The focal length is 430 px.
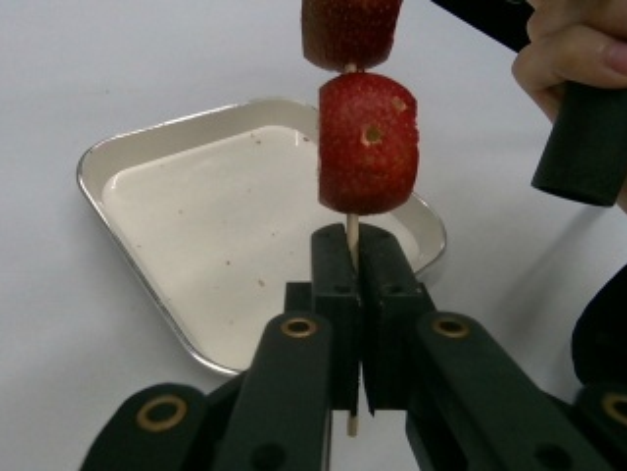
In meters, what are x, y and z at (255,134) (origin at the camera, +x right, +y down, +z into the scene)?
(-0.037, -0.065, 0.273)

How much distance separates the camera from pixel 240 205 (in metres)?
0.23

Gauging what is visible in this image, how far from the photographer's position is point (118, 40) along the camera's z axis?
1.032 ft

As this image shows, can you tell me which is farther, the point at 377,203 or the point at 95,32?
the point at 95,32

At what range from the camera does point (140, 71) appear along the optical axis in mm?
295

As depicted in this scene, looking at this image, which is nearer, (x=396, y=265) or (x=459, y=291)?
(x=396, y=265)

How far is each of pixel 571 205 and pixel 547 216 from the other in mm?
30

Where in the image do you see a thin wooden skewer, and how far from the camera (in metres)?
(351, 236), 0.097 metres

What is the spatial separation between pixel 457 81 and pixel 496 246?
8.03 inches

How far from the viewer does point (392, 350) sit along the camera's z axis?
7.7 centimetres

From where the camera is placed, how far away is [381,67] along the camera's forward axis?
0.38 metres

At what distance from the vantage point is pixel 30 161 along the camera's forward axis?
0.723 ft

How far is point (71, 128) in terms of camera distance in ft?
0.80

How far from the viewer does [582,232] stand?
0.940 feet

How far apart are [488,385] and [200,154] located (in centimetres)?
22.2

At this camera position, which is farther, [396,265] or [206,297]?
[206,297]

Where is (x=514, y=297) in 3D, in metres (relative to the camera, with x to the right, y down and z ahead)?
(0.110, 0.034, 0.235)

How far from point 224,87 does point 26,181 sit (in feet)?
0.48
